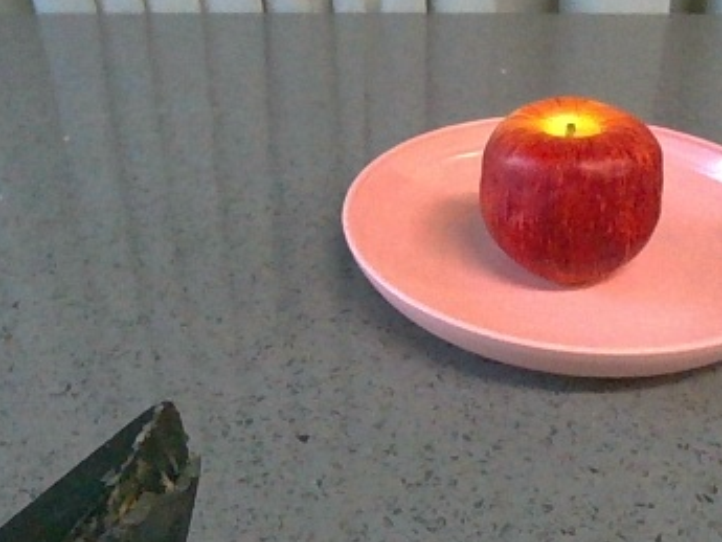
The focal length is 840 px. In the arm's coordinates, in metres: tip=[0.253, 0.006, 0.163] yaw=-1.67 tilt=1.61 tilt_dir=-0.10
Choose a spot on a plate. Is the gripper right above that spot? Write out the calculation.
Plate: at (718, 291)
Spot straight below the gripper: below the picture
Gap right in the picture ≈ 0.102 m
Gap up in the picture ≈ 0.203 m
Picture right, in the arm's axes = (cos(yaw), sin(yaw)) = (cos(-1.67), sin(-1.67)) = (-0.099, -0.995)
Picture up, in the arm's axes = (-sin(yaw), cos(yaw)) = (0.995, -0.099)
Move = gap right · picture right + gap up · picture up = 0.102 · (-0.099, -0.995) + 0.203 · (0.995, -0.099) = (0.192, -0.122) m
New position = tip + move = (0.253, 0.006) + (0.192, -0.122) = (0.445, -0.116) m
Distance to move = √(0.192² + (-0.122)²) = 0.227 m
Lined up (within 0.02 m)? 0.227 ≥ 0.02, so no
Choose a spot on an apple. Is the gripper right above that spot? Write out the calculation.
Apple: at (572, 191)
Spot straight below the gripper: below the picture
Gap right in the picture ≈ 0.037 m
Gap up in the picture ≈ 0.193 m
Picture right, in the arm's axes = (cos(yaw), sin(yaw)) = (cos(-1.67), sin(-1.67)) = (-0.099, -0.995)
Picture up, in the arm's axes = (-sin(yaw), cos(yaw)) = (0.995, -0.099)
Move = gap right · picture right + gap up · picture up = 0.037 · (-0.099, -0.995) + 0.193 · (0.995, -0.099) = (0.188, -0.056) m
New position = tip + move = (0.253, 0.006) + (0.188, -0.056) = (0.441, -0.050) m
Distance to move = √(0.188² + (-0.056)²) = 0.196 m
Lined up (within 0.02 m)? 0.196 ≥ 0.02, so no
